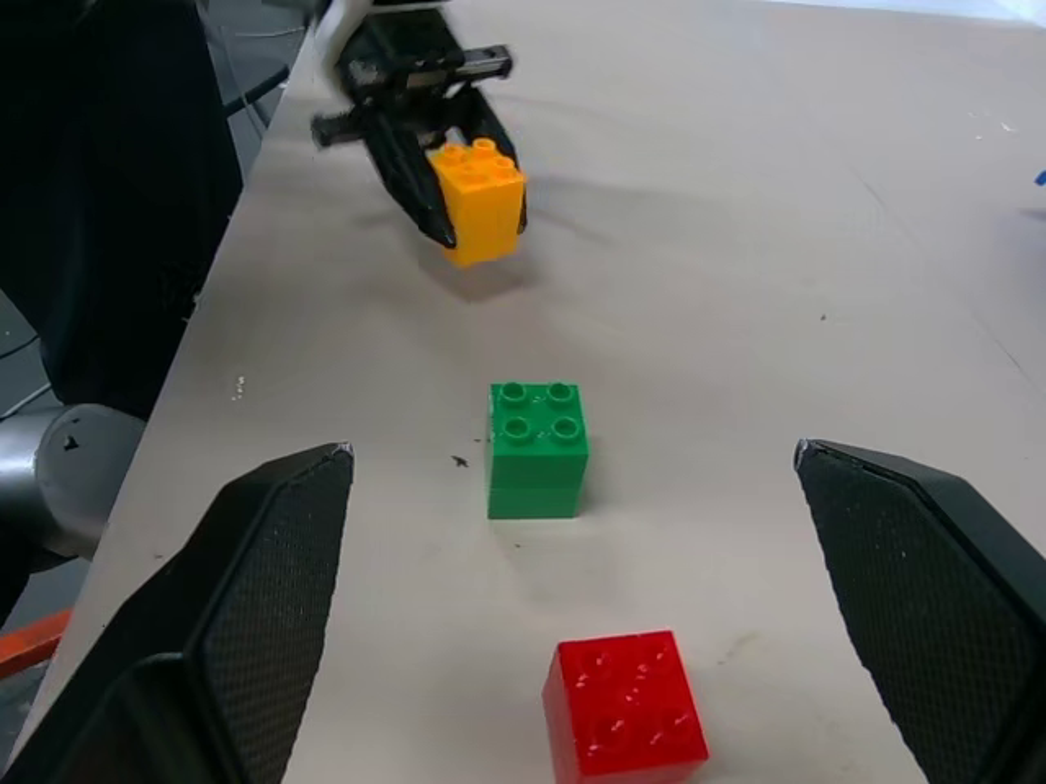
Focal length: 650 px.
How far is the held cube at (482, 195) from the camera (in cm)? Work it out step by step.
Actual size ≈ 5.1 cm
Endpoints: (473, 142), (493, 258)
Size in pixels = sqrt((493 - 473)^2 + (258 - 142)^2) = 118 px
Depth = focal length * actual size / size in pixels = 650 * 5.1 / 118 = 28.1 cm
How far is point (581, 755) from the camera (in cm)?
14.2
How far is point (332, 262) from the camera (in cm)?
29.6
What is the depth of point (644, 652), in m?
0.157
